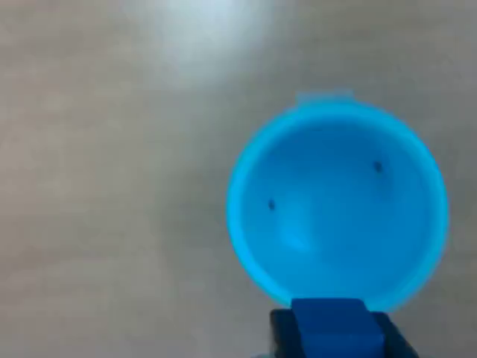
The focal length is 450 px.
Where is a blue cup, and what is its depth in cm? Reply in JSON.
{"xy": [337, 199], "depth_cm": 27.9}
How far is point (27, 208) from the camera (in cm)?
31.0
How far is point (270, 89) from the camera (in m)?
0.276
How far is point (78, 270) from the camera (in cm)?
31.4
